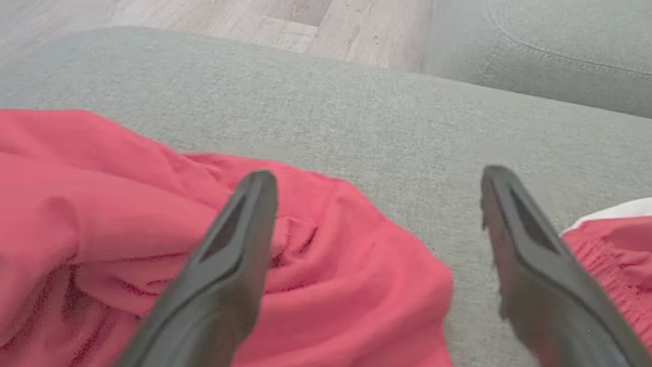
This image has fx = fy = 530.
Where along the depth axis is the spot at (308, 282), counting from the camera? approximately 8.8 inches
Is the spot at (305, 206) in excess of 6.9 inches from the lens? yes
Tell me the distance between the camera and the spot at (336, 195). approximately 11.0 inches
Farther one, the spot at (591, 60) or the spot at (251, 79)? the spot at (591, 60)
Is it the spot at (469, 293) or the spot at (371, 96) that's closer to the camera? the spot at (469, 293)
